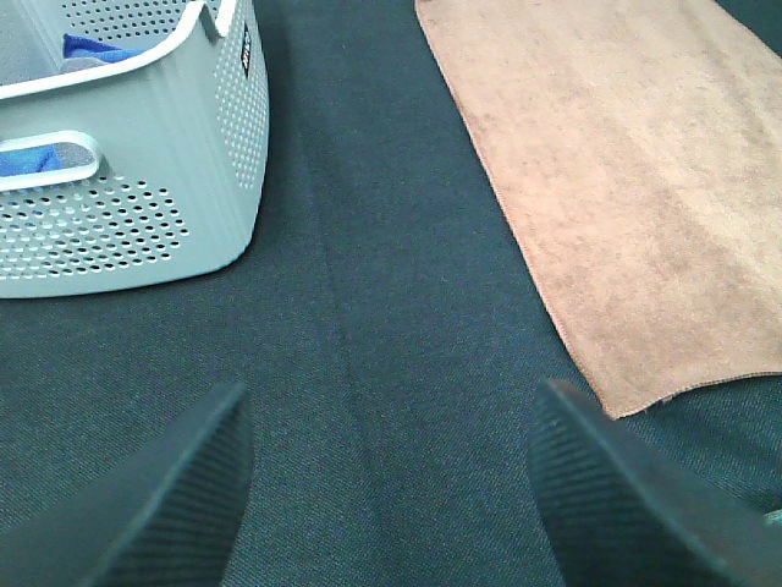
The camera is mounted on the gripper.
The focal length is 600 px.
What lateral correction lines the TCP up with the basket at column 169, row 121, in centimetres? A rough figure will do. Left: 13cm
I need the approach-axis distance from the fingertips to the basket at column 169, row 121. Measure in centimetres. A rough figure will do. Around 28cm
